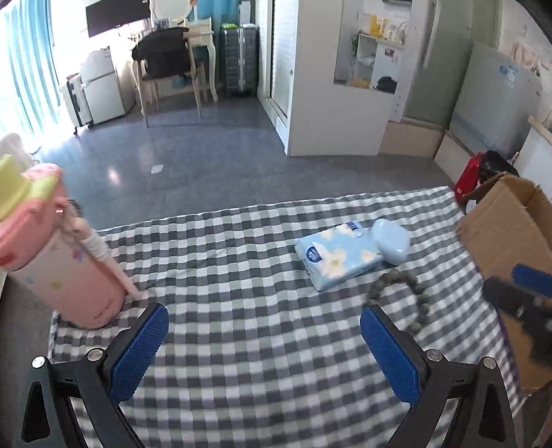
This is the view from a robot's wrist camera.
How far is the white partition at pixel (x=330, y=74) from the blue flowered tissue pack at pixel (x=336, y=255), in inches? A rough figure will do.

41 inches

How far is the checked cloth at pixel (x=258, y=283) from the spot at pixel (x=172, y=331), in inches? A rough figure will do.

3 inches

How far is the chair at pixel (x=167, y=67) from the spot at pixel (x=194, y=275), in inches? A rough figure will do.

65 inches

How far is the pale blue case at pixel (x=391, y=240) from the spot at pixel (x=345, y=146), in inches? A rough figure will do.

46 inches

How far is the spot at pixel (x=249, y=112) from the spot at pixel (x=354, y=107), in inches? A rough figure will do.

36 inches

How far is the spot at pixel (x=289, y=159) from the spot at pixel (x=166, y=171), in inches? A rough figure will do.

26 inches

